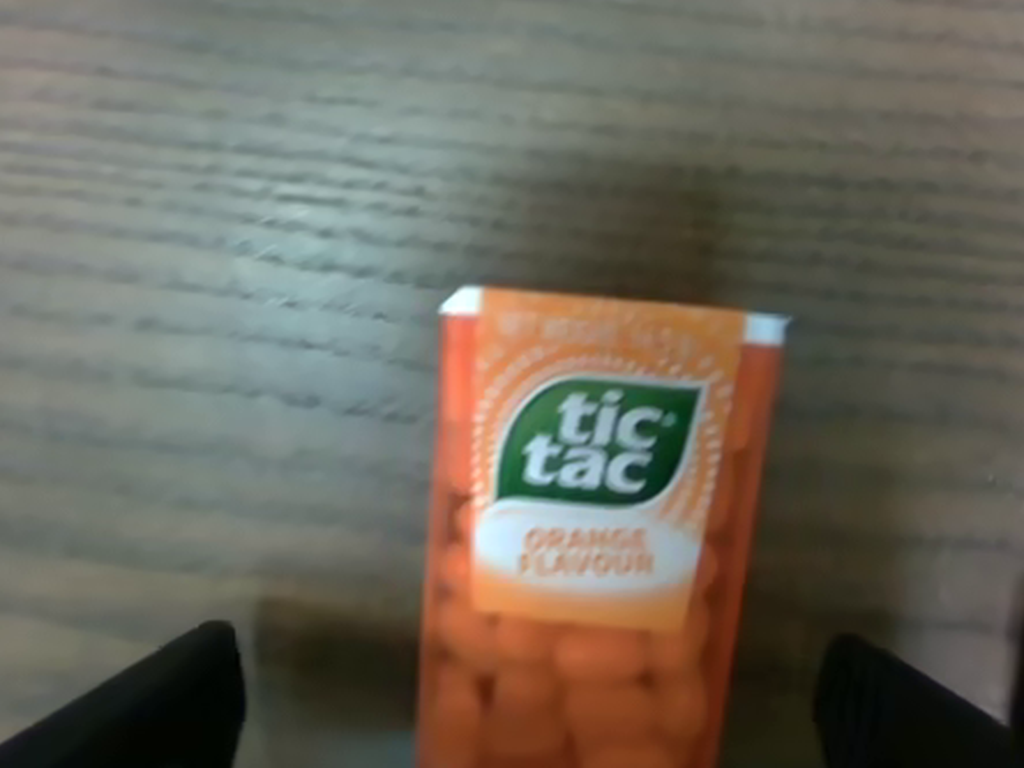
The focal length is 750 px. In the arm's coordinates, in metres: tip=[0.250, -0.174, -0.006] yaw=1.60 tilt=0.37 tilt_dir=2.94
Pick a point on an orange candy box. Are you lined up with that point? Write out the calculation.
Orange candy box: pixel (598, 538)
Spot straight below the gripper: (516, 677)
Error right in the image ≈ 0.008 m
Error up in the image ≈ 0.025 m
Image right, in the arm's axes = (cos(yaw), sin(yaw)) = (cos(1.60), sin(1.60)) = (-0.029, 1.000)
Image up, in the arm's axes = (-sin(yaw), cos(yaw)) = (-1.000, -0.029)
Move = error right · image right + error up · image up = 0.008 · (-0.029, 1.000) + 0.025 · (-1.000, -0.029) = (-0.025, 0.007) m
Goal = tip + move = (0.250, -0.174) + (-0.025, 0.007) = (0.225, -0.167) m
Length of the move = √((-0.025)² + 0.007²) = 0.026 m
Lined up (within 0.02 m)? 0.026 ≥ 0.02, so no
